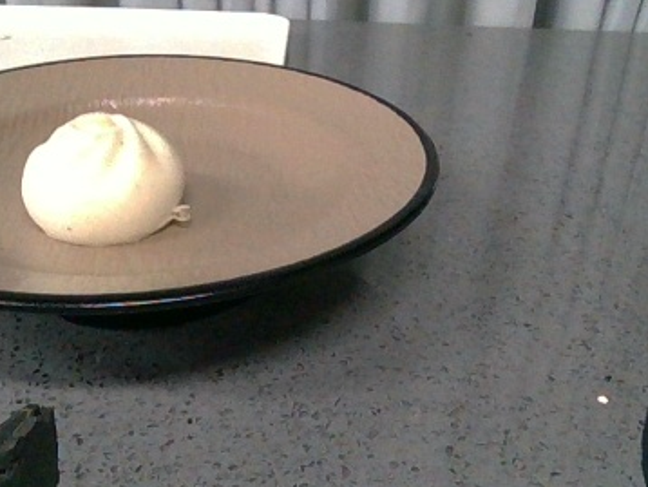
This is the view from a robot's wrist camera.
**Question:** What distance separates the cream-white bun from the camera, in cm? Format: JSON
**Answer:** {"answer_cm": 23.1}

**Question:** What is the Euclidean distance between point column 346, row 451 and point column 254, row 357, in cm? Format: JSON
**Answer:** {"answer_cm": 4.9}

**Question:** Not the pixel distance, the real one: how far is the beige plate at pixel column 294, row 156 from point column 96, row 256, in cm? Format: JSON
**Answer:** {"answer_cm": 10.7}

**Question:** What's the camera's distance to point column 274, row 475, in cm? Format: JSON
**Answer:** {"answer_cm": 18.8}

